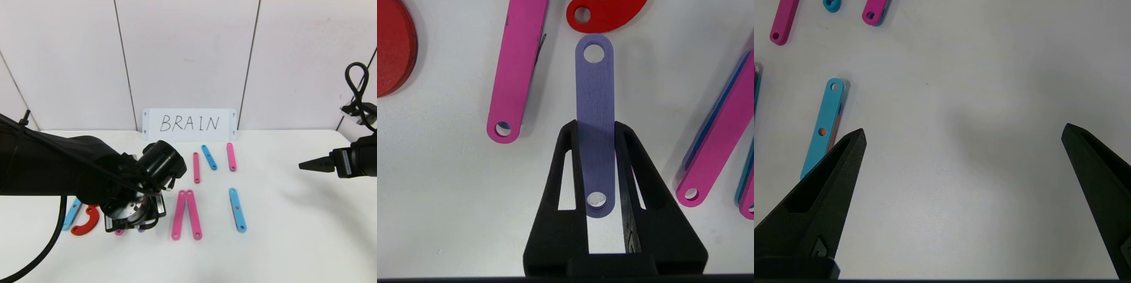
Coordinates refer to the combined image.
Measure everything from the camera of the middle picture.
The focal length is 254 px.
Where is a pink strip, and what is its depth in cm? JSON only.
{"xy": [517, 71], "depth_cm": 14.6}
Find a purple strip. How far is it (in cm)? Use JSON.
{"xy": [595, 90], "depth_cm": 12.0}
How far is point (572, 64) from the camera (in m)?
0.155
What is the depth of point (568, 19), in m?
0.142
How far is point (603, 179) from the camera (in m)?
0.128
